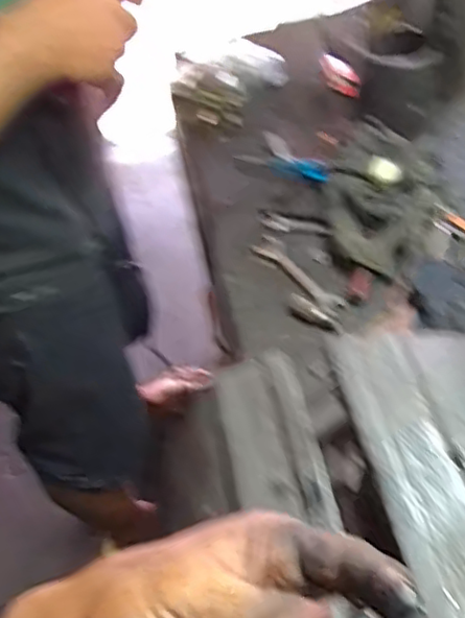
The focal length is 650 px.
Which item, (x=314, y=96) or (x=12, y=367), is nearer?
(x=12, y=367)

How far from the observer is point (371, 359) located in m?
0.390

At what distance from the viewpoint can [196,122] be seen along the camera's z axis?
3.267 feet

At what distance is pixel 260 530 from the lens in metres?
0.276

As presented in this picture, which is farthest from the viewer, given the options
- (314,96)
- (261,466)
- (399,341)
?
(314,96)

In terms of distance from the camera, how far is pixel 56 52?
64.5 cm

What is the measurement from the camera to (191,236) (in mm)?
2137

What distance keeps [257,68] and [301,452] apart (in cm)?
84.2

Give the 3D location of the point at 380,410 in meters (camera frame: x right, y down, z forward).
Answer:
(0.085, 0.057, 0.359)

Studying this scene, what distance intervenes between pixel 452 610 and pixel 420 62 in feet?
2.432

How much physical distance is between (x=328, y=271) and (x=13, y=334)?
0.411 metres

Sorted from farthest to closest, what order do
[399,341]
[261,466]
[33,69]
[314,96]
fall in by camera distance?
[314,96]
[33,69]
[399,341]
[261,466]

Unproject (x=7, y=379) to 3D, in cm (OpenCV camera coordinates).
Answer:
(-29.4, 9.5, 93.2)

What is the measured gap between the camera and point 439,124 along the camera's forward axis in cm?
90.2

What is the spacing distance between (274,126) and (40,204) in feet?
1.414

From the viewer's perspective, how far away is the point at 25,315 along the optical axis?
2.830ft

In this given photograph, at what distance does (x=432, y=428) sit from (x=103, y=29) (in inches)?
21.06

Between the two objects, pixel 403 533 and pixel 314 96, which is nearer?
pixel 403 533

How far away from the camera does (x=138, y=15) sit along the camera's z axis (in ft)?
5.794

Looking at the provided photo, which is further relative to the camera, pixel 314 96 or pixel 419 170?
pixel 314 96

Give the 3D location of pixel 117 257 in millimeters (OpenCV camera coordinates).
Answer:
(-156, -73, 966)

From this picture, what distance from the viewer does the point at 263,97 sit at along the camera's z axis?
3.529 feet

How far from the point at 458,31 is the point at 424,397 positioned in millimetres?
662
